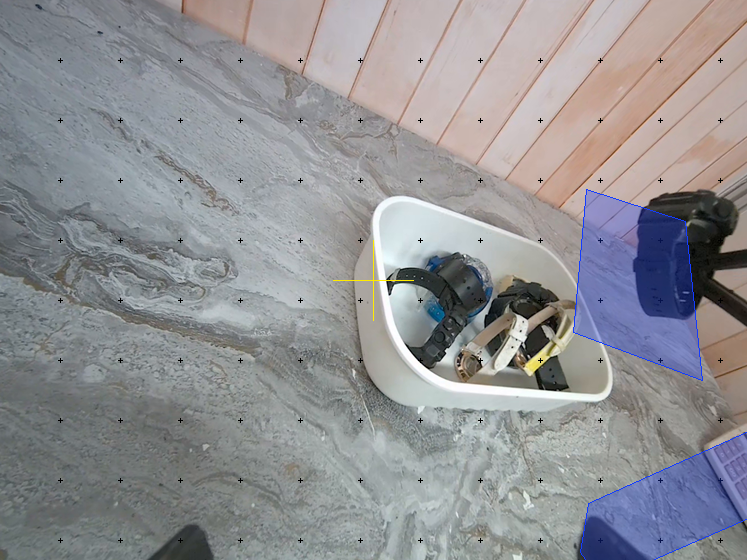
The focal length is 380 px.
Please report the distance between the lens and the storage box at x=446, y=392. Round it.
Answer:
roughly 0.24 meters
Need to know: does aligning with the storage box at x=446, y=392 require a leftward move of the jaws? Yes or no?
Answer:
no
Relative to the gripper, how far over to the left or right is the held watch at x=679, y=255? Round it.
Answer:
right 0.18 meters
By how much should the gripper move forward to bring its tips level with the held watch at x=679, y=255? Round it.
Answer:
roughly 0.17 meters
